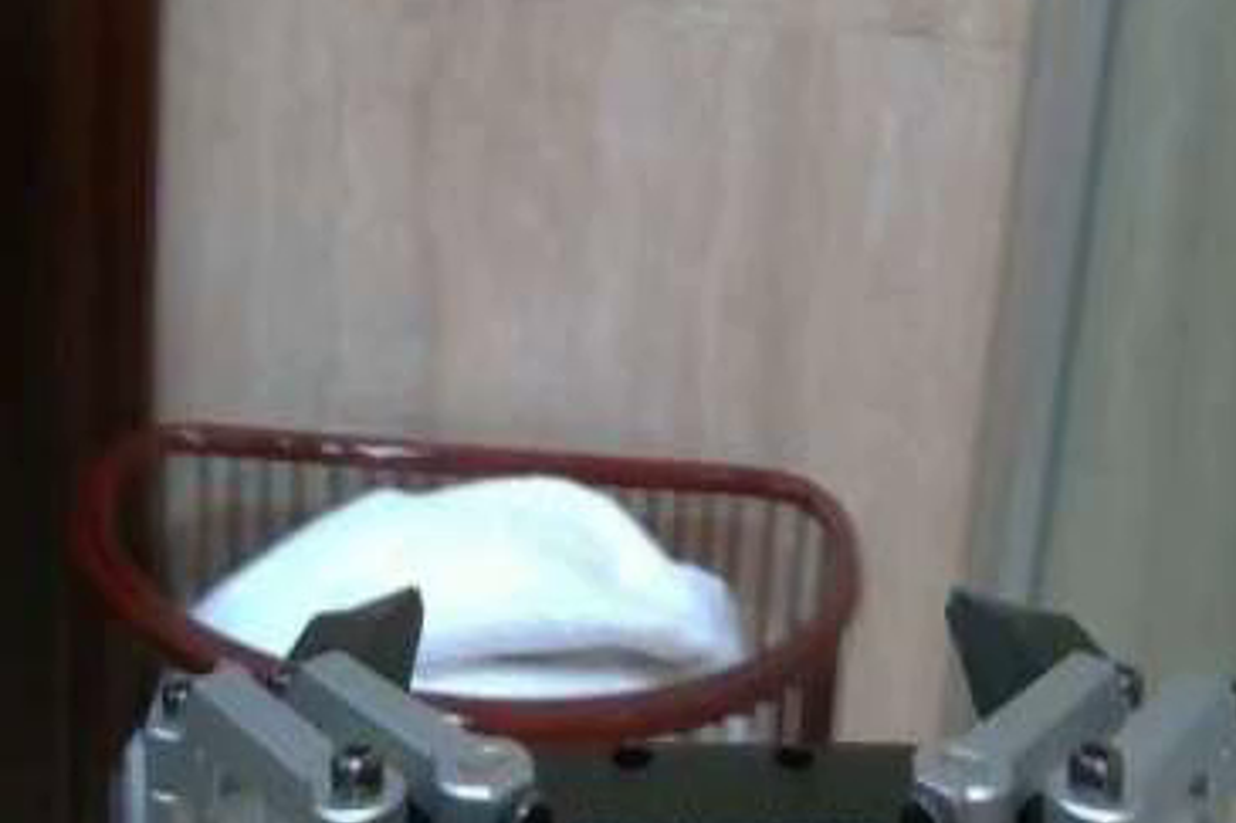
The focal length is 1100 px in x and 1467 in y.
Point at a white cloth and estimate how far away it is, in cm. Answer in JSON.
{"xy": [557, 597], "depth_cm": 48.6}
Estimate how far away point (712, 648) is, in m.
0.481
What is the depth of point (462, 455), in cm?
63.6
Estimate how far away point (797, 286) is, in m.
0.661
